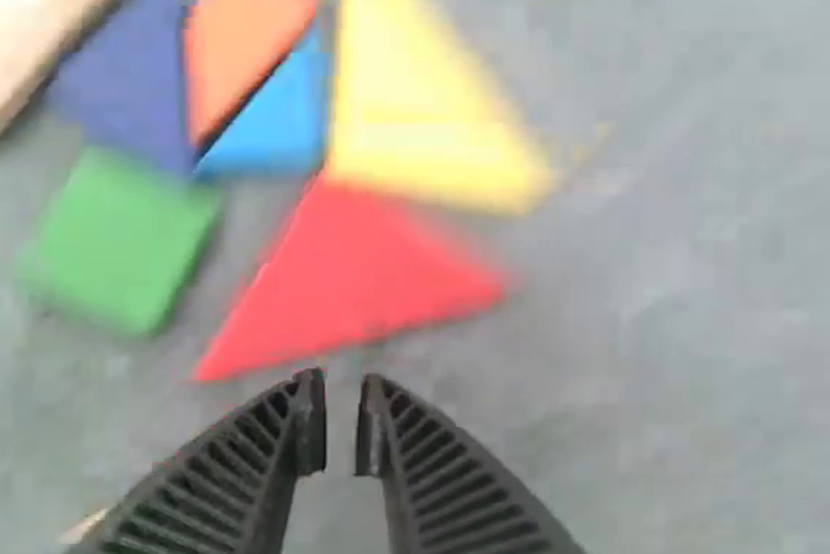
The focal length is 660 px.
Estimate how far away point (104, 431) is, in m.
0.160
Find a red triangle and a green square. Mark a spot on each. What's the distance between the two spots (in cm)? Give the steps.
Red triangle: at (347, 278), depth ≈ 17.8 cm
Green square: at (123, 241), depth ≈ 15.9 cm
Offset in the image plane ≈ 5.4 cm
Depth offset = 17.8 - 15.9 = 1.9 cm
Straight-line distance = √(offset in the image plane² + depth offset²) = √(5.4² + 1.9²) = 5.7 cm
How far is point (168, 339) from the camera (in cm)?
16.8
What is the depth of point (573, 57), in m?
0.223
